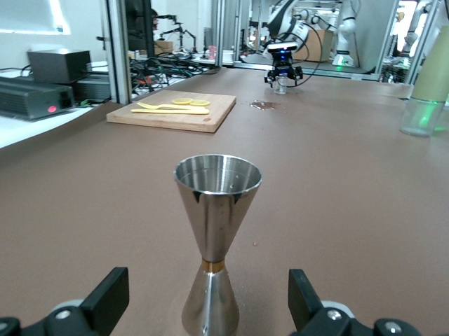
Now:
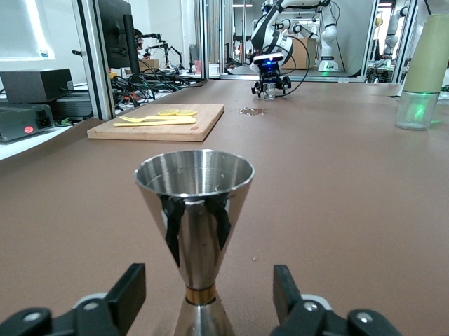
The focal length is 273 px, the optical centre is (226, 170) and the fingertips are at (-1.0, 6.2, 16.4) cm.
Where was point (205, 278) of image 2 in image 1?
[218, 254]
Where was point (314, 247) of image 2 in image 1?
[308, 239]
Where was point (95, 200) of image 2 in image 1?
[116, 182]
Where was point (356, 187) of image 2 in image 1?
[354, 188]
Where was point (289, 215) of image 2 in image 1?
[289, 209]
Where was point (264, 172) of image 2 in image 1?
[269, 167]
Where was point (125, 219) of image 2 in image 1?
[144, 201]
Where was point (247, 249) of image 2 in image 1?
[249, 235]
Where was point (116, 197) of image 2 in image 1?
[135, 180]
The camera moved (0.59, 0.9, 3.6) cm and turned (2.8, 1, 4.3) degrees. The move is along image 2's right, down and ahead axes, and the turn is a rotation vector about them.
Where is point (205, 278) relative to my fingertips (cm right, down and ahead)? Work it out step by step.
Match in image 1: (218, 254)
Lens distortion: small
Without the rotation = (218, 254) rotated by (-2.8, -1, -4.3) degrees = (220, 269)
Disparity in x = 220 - 205 = 15 px
Pixels from centre = 220 - 226 = -6 px
Depth = (focal length * move right - pixels from centre * move ahead) / disparity = (273 * 0.59 - (-6) * 3.6) / 15 = (161.07 - (-21.6)) / 15 = 182.67 / 15 = 12.2 cm
Right of the camera = (x - centre x) * depth / focal length = (205 - 226) * 12.2 / 273 = -0.9 cm
Down from the camera = (y - centre y) * depth / focal length = (278 - 170) * 12.2 / 273 = 4.8 cm
Offset = (right, down, depth) - fingertips = (-0.9, 4.8, 12.2) - (-1.0, 6.2, 16.4) = (0.1, -1.4, -4.2) cm
Would the fingertips close on that exact spot? maybe
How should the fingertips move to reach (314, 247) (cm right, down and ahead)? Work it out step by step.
Match in image 1: (308, 239)
Lens distortion: small
Without the rotation = (308, 239) rotated by (-2.8, -1, -4.3) degrees = (309, 247)
Disparity in x = 309 - 314 = -5 px, too small to triangulate
Depth by eye: about 23.9 cm
Right of the camera = (x - centre x) * depth / focal length = (314 - 226) * 23.9 / 273 = 7.7 cm
Down from the camera = (y - centre y) * depth / focal length = (247 - 170) * 23.9 / 273 = 6.7 cm
Offset = (right, down, depth) - fingertips = (7.7, 6.7, 23.9) - (-1.0, 6.2, 16.4) = (8.7, 0.5, 7.5) cm
Would the fingertips close on that exact spot? no
